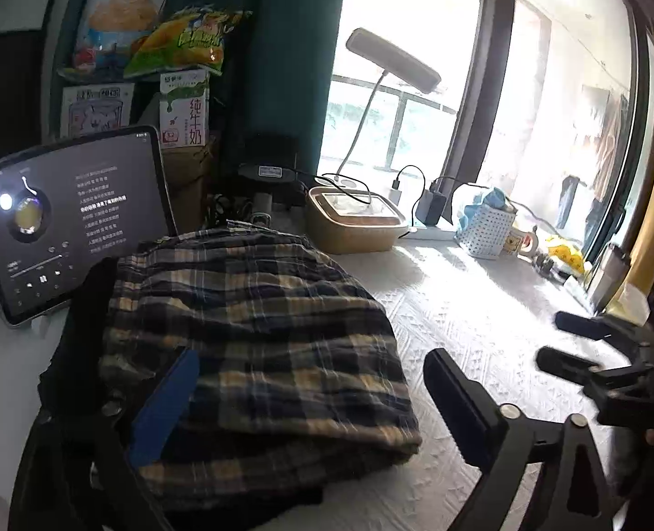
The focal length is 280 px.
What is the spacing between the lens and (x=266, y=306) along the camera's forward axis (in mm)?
210

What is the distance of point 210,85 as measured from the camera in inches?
13.12

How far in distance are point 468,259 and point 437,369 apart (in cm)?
48.9

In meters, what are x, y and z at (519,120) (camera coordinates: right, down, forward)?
(1.592, -1.195, 1.673)

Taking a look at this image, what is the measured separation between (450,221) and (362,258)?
311mm

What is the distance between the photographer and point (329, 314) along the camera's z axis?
0.22 m

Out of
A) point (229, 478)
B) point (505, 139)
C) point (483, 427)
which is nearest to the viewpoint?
point (483, 427)

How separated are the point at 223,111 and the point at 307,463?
465 mm

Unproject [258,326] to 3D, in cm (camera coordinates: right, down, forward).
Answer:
(-5.0, 4.5, 19.7)

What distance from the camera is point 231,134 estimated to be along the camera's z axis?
1.328ft

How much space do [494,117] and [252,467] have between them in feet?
2.42

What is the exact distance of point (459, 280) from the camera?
44.4 centimetres

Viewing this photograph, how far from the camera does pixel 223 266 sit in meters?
0.23

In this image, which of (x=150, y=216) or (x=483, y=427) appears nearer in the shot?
(x=483, y=427)

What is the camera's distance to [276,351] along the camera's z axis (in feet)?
0.62

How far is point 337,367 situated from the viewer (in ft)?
0.60

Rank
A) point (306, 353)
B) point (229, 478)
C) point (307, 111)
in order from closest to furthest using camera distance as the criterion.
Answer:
point (229, 478) → point (306, 353) → point (307, 111)

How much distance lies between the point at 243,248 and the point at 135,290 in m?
0.10

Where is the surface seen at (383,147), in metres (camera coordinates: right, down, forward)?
(0.427, -0.881, 1.933)

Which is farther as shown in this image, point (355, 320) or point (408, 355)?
point (408, 355)

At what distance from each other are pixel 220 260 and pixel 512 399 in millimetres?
350

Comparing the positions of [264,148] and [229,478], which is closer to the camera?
[229,478]

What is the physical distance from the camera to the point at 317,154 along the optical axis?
0.47 meters
